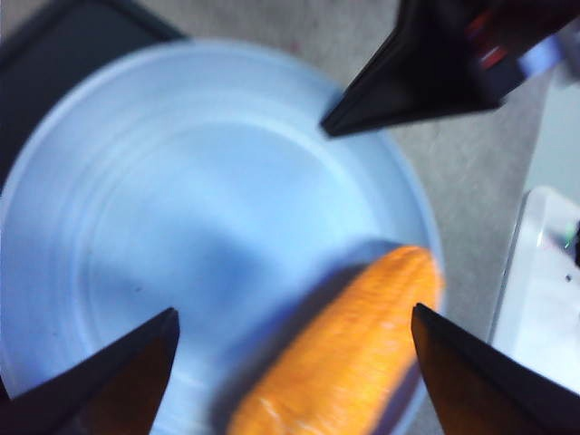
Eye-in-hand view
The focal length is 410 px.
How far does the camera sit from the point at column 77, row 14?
The point at column 77, row 14 sits 30.0 centimeters from the camera.

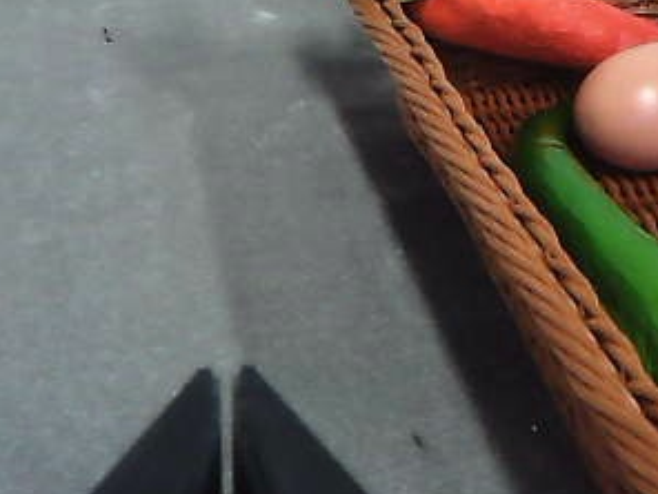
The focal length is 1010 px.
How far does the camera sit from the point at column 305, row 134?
The point at column 305, row 134 sits 41.4 centimeters from the camera.

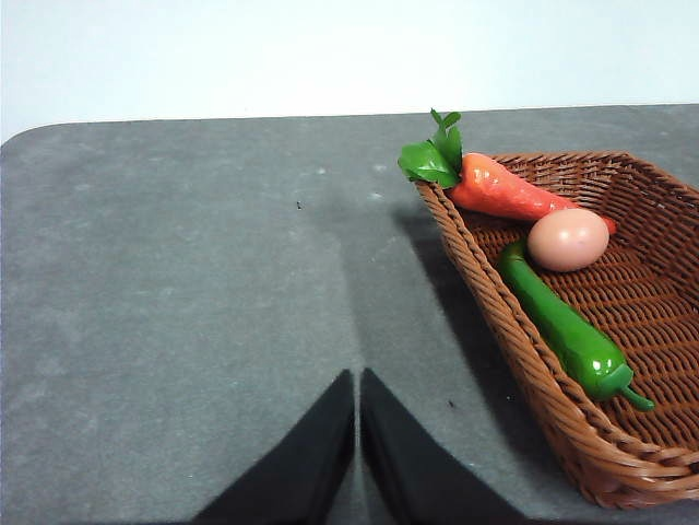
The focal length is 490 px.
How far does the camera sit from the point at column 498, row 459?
The point at column 498, row 459 sits 25.0 centimeters from the camera.

